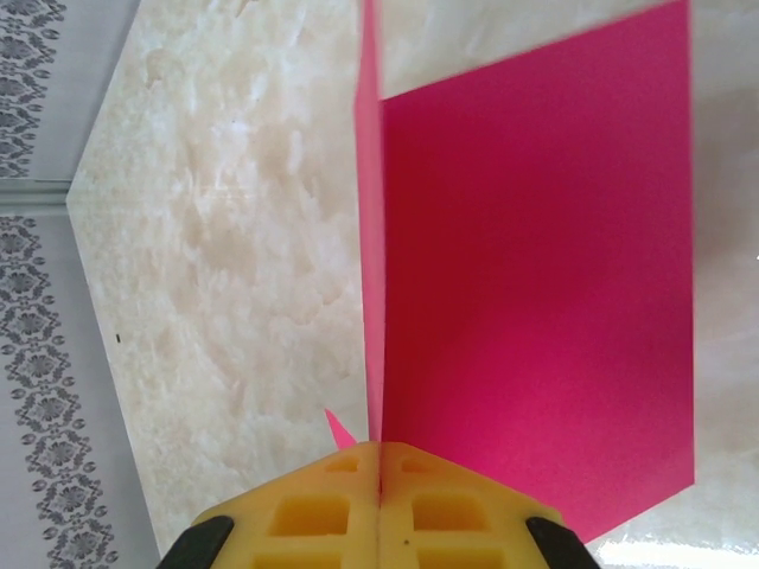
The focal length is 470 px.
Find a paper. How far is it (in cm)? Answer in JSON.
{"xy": [533, 273], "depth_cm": 17.1}
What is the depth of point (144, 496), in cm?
60.5
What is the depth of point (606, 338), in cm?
16.3
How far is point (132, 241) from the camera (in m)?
0.48
